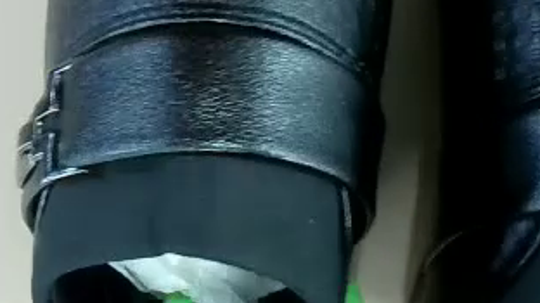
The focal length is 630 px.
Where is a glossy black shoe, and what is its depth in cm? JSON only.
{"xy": [206, 123], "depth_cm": 10.1}
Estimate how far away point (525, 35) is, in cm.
12.1
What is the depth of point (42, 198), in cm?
11.5
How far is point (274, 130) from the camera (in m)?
0.10
